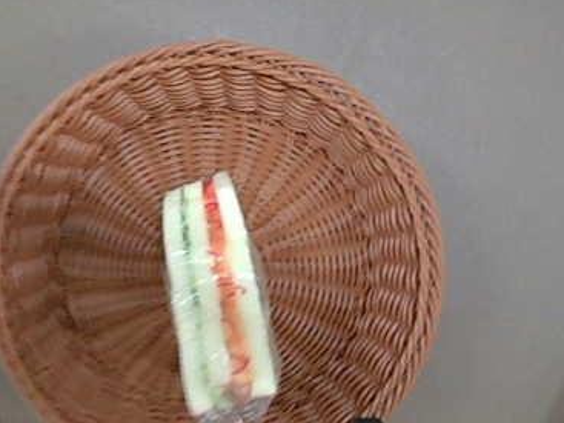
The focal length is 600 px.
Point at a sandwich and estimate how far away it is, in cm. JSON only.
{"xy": [215, 313], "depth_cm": 33.0}
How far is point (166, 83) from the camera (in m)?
0.372
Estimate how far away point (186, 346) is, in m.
0.322
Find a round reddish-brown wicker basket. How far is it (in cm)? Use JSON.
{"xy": [49, 196], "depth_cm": 39.7}
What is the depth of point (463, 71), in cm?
40.5
